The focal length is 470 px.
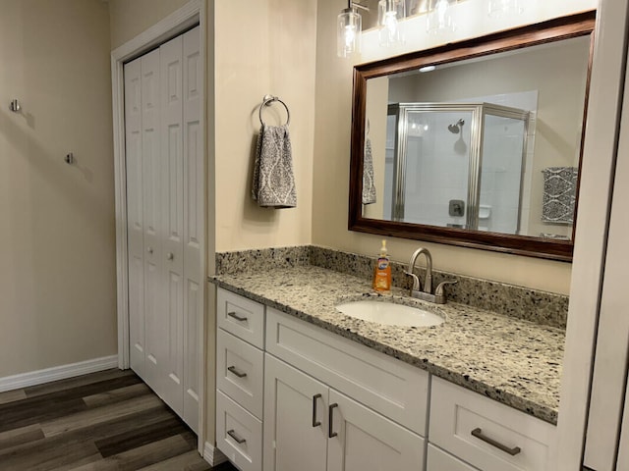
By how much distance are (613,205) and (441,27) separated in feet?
3.93

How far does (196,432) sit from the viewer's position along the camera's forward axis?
236cm

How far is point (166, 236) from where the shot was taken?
2.48 metres

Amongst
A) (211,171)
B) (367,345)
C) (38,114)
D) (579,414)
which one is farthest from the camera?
(38,114)

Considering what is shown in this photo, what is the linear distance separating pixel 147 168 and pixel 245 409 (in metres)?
1.48

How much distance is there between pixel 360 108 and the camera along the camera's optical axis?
2.02 meters

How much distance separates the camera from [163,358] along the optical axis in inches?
104

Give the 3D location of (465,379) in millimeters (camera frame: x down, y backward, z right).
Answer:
(318, -1030, 333)

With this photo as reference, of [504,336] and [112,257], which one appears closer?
[504,336]

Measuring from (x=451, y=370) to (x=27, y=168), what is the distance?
8.58ft

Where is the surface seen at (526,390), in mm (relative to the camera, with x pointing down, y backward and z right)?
(321, -969, 440)

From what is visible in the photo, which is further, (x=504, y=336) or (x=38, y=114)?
(x=38, y=114)

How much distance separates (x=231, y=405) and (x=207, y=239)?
0.71 m

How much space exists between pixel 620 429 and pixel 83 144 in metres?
2.97

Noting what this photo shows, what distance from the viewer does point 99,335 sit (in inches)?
120

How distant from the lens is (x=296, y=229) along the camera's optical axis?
7.43 feet

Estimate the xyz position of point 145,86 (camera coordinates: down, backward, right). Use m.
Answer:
(-0.83, -2.61, -0.94)

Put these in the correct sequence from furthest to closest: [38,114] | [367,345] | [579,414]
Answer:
1. [38,114]
2. [367,345]
3. [579,414]

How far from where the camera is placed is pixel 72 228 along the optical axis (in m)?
2.84

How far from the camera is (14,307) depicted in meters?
2.72

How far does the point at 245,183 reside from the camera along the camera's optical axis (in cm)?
204

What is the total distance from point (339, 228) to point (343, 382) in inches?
36.2

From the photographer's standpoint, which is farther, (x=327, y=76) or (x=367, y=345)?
(x=327, y=76)
